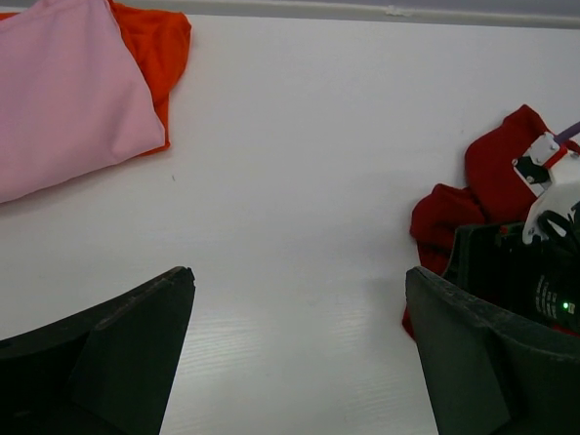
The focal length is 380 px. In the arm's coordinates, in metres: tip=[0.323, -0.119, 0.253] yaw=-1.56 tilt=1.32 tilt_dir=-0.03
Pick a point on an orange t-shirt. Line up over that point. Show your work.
Orange t-shirt: pixel (157, 35)
Where the gripper would land: (270, 348)
Offset right in the picture ≈ -0.150 m
Offset up in the picture ≈ 0.349 m
Picture right, in the arm's axes = (cos(yaw), sin(yaw)) = (cos(-1.56), sin(-1.56)) = (0.011, -1.000)
Picture up, in the arm's axes = (-sin(yaw), cos(yaw)) = (1.000, 0.011)
Move = offset right · picture right + offset up · picture up = -0.150 · (0.011, -1.000) + 0.349 · (1.000, 0.011) = (0.347, 0.154) m
Target = tip + move = (0.323, -0.119) + (0.347, 0.154) = (0.670, 0.035) m
Length of the move = √(0.347² + 0.154²) = 0.380 m
Lined up before the move (within 0.02 m)? 0.380 ≥ 0.02, so no
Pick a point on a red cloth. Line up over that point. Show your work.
Red cloth: pixel (495, 196)
Where the gripper would land: (270, 348)
Offset right in the picture ≈ 0.238 m
Offset up in the picture ≈ 0.159 m
Picture right, in the arm's axes = (cos(yaw), sin(yaw)) = (cos(-1.56), sin(-1.56)) = (0.011, -1.000)
Picture up, in the arm's axes = (-sin(yaw), cos(yaw)) = (1.000, 0.011)
Move = offset right · picture right + offset up · picture up = 0.238 · (0.011, -1.000) + 0.159 · (1.000, 0.011) = (0.162, -0.236) m
Target = tip + move = (0.323, -0.119) + (0.162, -0.236) = (0.485, -0.355) m
Length of the move = √(0.162² + (-0.236)²) = 0.286 m
Lined up before the move (within 0.02 m)? 0.286 ≥ 0.02, so no
